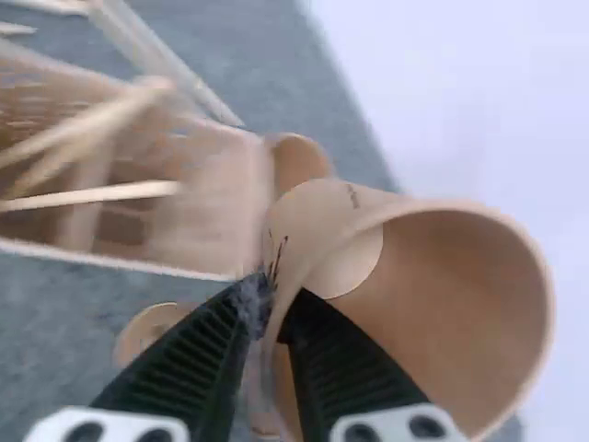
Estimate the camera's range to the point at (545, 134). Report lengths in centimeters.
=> 36.2 cm
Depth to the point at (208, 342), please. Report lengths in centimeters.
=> 10.0 cm
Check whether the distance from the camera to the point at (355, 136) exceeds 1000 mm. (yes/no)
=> no
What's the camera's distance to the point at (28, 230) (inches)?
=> 10.5 in
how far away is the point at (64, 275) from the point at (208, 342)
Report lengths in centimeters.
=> 24.2 cm
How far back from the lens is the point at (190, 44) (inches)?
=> 14.7 in
